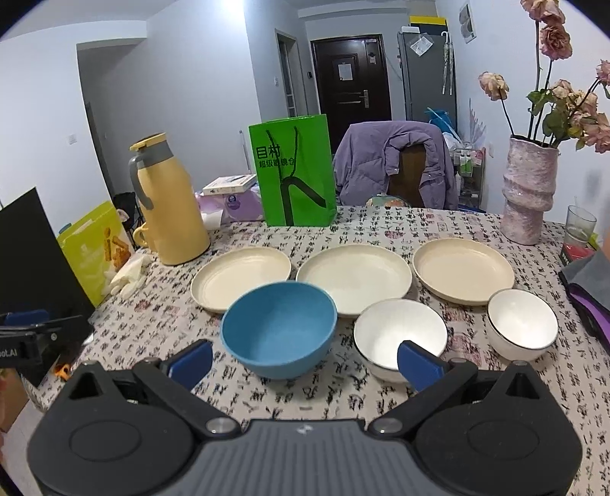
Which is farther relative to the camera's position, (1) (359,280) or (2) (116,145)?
(2) (116,145)

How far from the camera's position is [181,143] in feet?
9.628

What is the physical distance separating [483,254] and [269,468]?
592 millimetres

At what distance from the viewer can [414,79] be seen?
7.532ft

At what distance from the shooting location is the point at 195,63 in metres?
2.293

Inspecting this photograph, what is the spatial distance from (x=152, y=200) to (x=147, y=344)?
0.321 metres

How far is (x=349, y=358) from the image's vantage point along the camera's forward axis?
37.7cm

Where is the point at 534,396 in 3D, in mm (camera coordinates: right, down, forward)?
(68, 36, 58)

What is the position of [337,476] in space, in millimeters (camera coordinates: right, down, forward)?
(6, 36, 42)

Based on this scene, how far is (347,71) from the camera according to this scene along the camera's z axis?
380.4 centimetres

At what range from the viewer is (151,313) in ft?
1.691

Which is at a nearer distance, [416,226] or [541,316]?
[541,316]

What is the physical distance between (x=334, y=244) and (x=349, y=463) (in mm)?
597

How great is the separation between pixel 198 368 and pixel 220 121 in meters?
3.216

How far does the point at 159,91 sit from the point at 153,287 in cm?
332.3

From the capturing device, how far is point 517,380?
0.225 feet

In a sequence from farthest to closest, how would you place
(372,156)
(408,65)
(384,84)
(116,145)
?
(384,84)
(116,145)
(408,65)
(372,156)

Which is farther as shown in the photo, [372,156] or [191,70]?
[191,70]

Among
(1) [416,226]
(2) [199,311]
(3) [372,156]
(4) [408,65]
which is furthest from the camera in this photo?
(4) [408,65]

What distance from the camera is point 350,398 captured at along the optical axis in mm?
325

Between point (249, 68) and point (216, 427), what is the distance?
3116 mm

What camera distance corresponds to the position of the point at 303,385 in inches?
13.81

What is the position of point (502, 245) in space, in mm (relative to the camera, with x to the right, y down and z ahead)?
(455, -69, 539)
